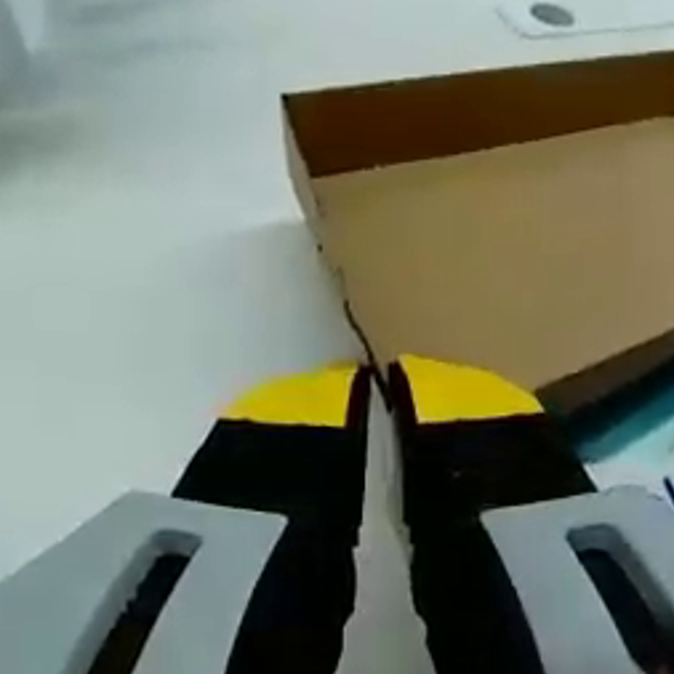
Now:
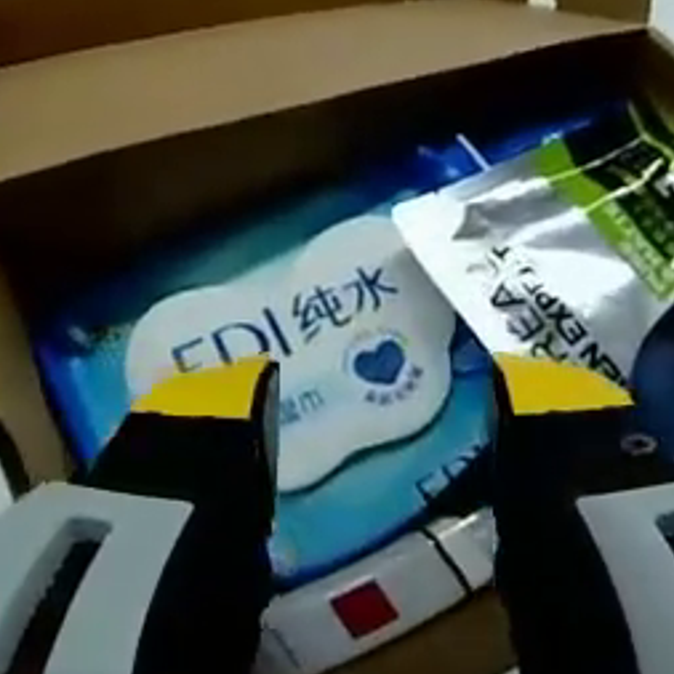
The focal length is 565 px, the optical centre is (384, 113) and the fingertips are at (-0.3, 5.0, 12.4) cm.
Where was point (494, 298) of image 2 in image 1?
out of view
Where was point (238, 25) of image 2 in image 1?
[548, 141]
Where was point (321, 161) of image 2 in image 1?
out of view
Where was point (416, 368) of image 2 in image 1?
out of view
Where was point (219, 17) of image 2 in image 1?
[531, 132]
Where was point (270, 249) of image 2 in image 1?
[658, 416]
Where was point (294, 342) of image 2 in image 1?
out of view
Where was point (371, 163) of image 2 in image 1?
out of view
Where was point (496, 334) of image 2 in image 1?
out of view
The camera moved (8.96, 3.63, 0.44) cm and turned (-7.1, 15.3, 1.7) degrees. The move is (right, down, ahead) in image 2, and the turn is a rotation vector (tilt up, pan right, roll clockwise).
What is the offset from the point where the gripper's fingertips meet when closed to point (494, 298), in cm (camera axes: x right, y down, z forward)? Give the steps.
In image 1: out of view, so can't triangulate
Depth ≈ 15.5 cm
Right of the camera ≈ 3.2 cm
Down from the camera ≈ 5.4 cm
From the fingertips = (right, down, depth) - fingertips = (3.2, 5.4, 15.5) - (-0.3, 5.0, 12.4) = (3.5, 0.4, 3.1) cm
Between the fingers? no
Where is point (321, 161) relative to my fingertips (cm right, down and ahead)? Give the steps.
In image 1: out of view, so can't triangulate
Depth ≈ 18.8 cm
Right of the camera = (x - centre x) * depth / focal length = (321 - 384) * 18.8 / 565 = -2.1 cm
Down from the camera = (y - centre y) * depth / focal length = (161 - 113) * 18.8 / 565 = 1.6 cm
From the fingertips = (right, down, depth) - fingertips = (-2.1, 1.6, 18.8) - (-0.3, 5.0, 12.4) = (-1.8, -3.4, 6.4) cm
Between the fingers? no
